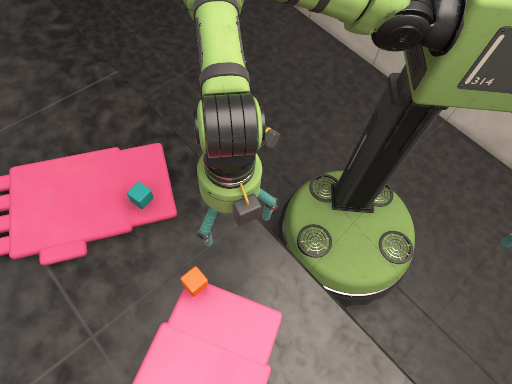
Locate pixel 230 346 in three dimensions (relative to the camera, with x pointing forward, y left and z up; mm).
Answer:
(683, 46, -281)

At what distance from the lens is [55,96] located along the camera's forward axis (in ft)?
3.14

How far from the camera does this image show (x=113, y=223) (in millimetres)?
780

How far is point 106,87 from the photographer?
983mm

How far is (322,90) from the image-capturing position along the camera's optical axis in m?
2.18

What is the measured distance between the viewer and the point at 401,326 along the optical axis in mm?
1571

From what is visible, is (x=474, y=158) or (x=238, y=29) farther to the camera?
(x=474, y=158)

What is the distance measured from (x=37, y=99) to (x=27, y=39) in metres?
0.23

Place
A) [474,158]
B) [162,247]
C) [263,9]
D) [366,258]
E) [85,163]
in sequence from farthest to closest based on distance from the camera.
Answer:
[263,9], [474,158], [366,258], [85,163], [162,247]

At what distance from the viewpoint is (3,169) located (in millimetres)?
848

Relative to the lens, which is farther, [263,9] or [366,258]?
[263,9]

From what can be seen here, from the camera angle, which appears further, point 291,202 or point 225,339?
point 291,202

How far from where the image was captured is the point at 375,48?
7.293 feet

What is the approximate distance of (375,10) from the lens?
574mm

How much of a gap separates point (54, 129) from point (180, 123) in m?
1.12

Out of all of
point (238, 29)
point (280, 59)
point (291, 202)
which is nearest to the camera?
point (238, 29)

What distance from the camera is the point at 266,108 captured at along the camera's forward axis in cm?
209.1

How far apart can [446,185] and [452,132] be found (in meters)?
0.36

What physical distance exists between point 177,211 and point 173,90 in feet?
4.76

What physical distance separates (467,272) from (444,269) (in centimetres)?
10.5

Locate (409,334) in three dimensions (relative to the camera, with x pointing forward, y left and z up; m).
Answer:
(1.558, -0.636, -0.591)

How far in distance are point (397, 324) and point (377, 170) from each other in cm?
71.5

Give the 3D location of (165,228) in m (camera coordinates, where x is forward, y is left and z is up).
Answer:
(0.805, 0.194, -0.078)
